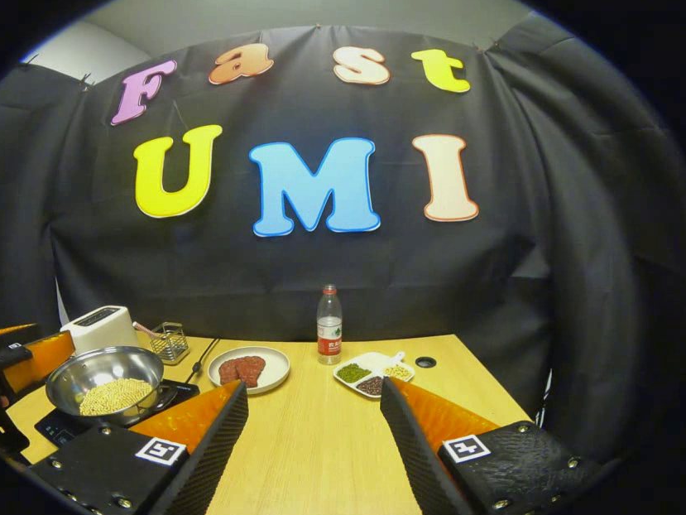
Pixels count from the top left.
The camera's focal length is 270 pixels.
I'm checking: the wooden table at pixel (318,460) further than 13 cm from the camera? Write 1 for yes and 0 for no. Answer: 1
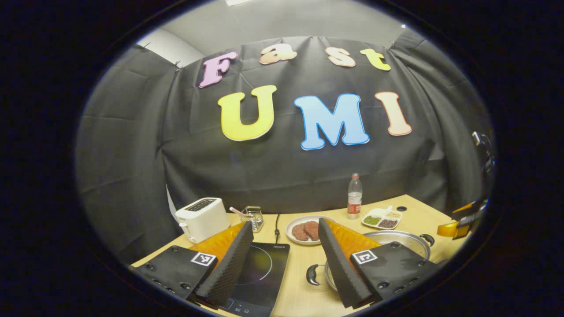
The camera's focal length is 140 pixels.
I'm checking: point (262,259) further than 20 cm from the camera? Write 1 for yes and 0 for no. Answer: 1
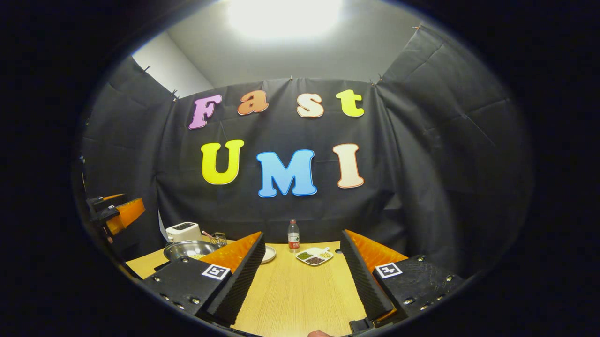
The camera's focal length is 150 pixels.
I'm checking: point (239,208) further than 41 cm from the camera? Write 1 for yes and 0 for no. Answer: 1
